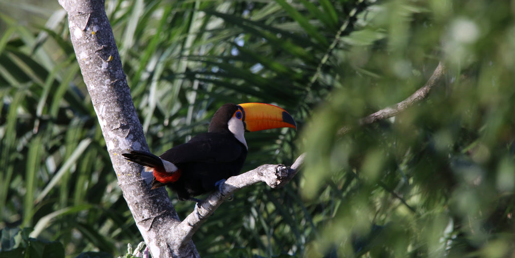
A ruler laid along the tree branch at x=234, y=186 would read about 51 cm.
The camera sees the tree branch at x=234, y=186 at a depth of 210 cm.
